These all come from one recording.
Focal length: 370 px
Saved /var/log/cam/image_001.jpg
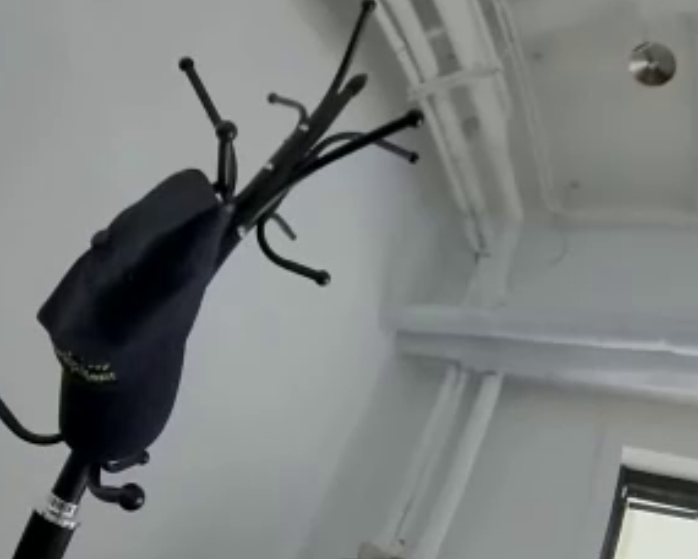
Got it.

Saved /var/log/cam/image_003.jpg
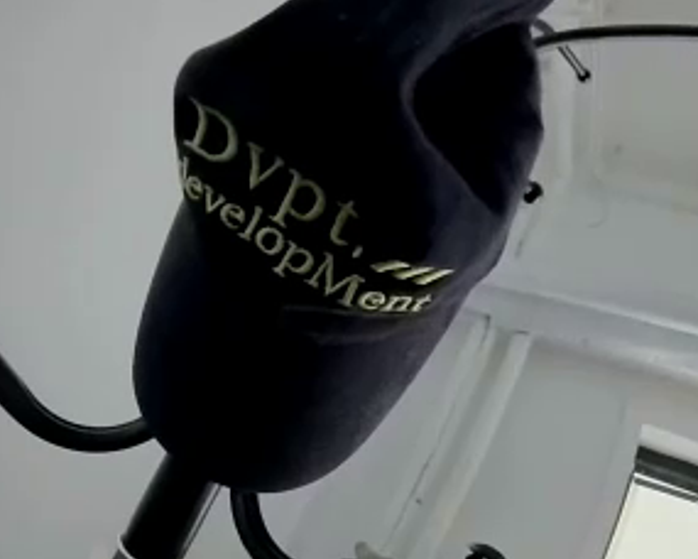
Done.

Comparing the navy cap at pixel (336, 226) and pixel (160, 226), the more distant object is pixel (160, 226).
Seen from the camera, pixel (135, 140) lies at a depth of 66.7 centimetres.
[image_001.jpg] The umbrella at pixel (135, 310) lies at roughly 27.6 centimetres from the camera.
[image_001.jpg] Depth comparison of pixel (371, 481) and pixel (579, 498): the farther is pixel (371, 481).
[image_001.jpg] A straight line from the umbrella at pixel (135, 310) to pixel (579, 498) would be 161.7 centimetres long.
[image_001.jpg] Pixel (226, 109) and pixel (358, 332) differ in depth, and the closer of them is pixel (226, 109).
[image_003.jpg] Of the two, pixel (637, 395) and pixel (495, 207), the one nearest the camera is pixel (495, 207).
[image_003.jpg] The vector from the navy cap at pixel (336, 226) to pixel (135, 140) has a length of 74.6 centimetres.
